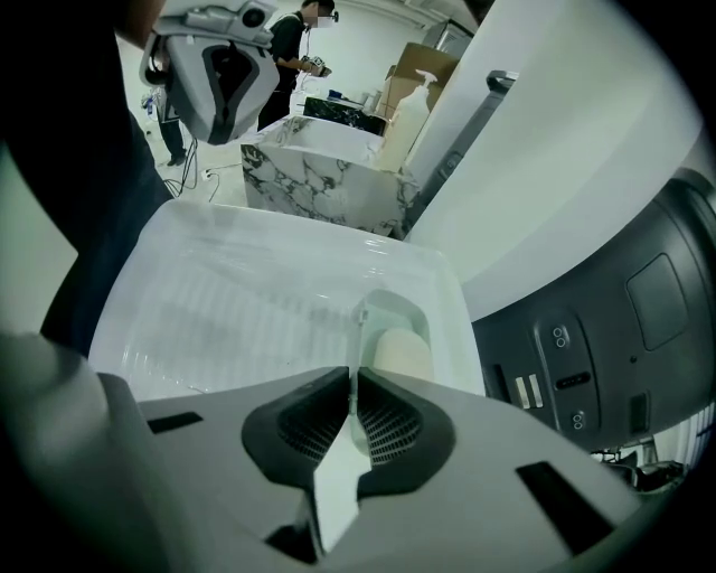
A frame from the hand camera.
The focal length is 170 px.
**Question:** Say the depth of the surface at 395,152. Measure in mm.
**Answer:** 391 mm.

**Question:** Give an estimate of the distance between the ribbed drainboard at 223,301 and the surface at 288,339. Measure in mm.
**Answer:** 91 mm.

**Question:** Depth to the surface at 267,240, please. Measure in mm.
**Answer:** 192 mm.

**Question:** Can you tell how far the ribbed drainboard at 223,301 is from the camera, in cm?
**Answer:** 16.8 cm.

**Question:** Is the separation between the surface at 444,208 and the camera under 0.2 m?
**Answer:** No.

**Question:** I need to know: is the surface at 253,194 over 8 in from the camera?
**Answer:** Yes.

